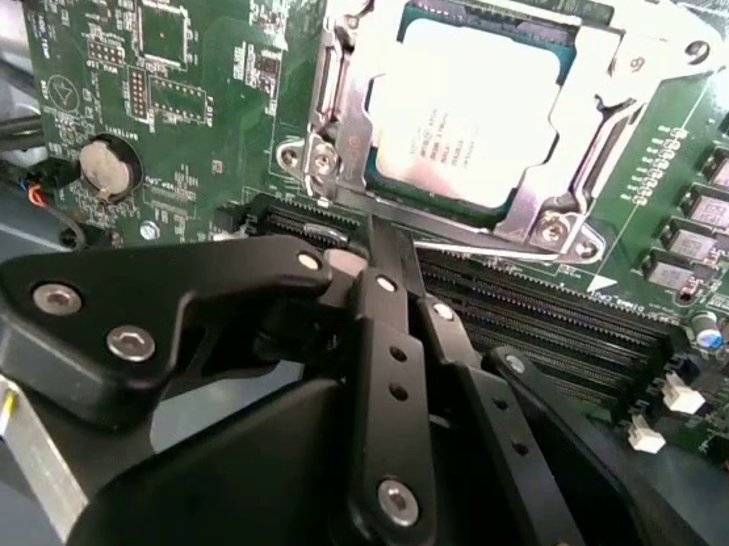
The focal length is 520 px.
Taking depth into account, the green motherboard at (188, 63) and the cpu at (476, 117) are 3.5 in apart.
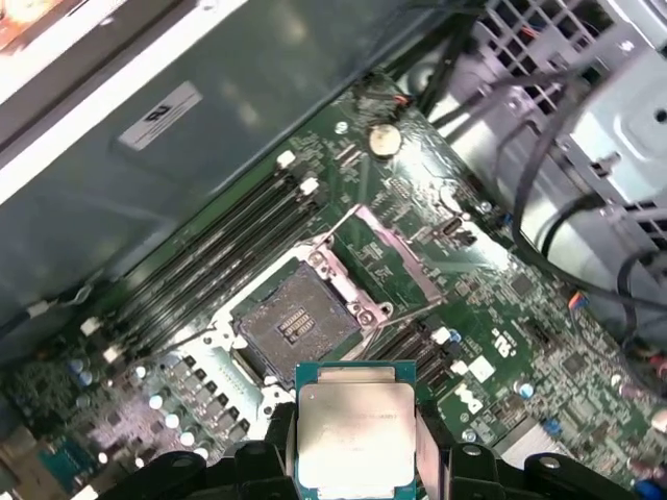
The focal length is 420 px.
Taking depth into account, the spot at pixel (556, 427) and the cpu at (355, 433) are 6.7 in apart.
